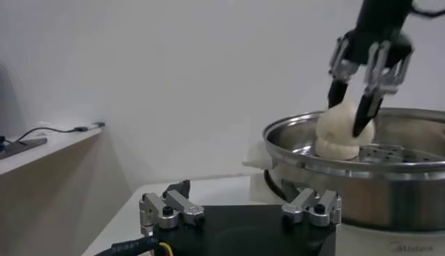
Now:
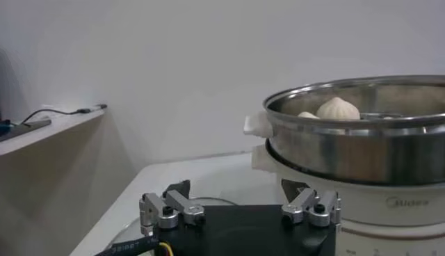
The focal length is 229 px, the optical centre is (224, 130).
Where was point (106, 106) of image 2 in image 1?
[103, 125]
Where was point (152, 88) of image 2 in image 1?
[151, 108]
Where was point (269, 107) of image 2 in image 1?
[269, 138]
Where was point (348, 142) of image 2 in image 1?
[348, 182]
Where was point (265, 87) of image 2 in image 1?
[265, 110]
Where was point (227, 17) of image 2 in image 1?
[228, 41]
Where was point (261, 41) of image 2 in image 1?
[261, 65]
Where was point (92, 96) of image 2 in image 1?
[91, 113]
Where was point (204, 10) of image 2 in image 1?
[206, 34]
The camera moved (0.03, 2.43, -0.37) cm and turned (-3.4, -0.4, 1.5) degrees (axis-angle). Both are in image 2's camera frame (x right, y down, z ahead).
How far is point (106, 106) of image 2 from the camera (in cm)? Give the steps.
Match in image 1: (103, 125)
Lens distortion: small
With the camera's turn undone = (103, 125) rotated by (3.4, 0.4, -1.5) degrees = (104, 115)
Shift in y = 115 - 106 = 9 px, too small to triangulate
Depth by eye ~ 71.2 cm
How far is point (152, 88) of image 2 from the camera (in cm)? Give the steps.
Match in image 1: (151, 108)
Lens distortion: small
With the camera's turn undone = (151, 108) rotated by (3.4, 0.4, -1.5) degrees = (152, 96)
Shift in y = 96 - 88 = 8 px, too small to triangulate
Depth by eye ~ 69.1 cm
